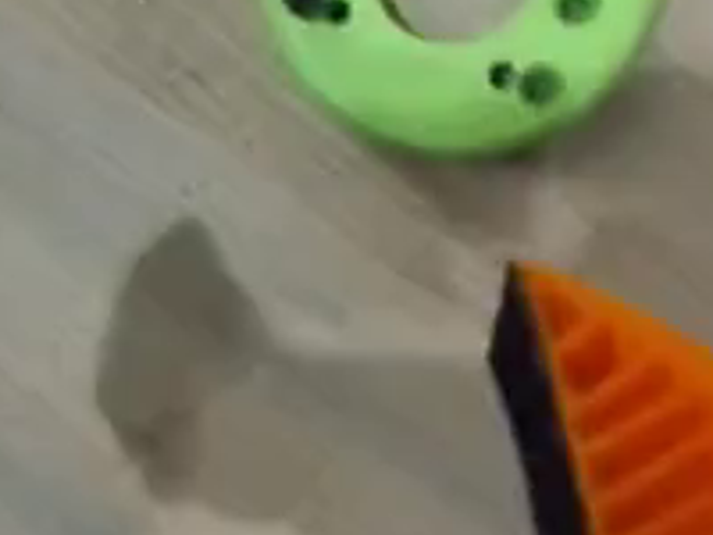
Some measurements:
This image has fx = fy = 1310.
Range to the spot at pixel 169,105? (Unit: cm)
~33.2 cm
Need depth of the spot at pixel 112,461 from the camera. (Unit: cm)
~33.8 cm
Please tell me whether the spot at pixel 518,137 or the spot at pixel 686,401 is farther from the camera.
the spot at pixel 518,137
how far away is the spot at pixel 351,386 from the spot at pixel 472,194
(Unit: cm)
~5.6 cm
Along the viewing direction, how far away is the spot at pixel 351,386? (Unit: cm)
~33.1 cm
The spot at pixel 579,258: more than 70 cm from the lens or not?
no
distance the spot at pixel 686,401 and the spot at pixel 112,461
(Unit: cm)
~18.5 cm
